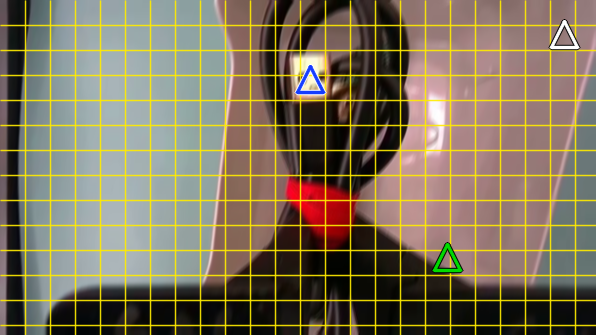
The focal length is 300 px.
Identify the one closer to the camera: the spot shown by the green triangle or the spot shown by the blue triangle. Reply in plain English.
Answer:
Pretty sure it's the spot shown by the blue triangle.
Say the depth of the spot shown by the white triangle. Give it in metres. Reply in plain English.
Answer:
The spot shown by the white triangle sits about 0.162m away.
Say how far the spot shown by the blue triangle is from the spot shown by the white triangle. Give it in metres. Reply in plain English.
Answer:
I'd say 0.170m.
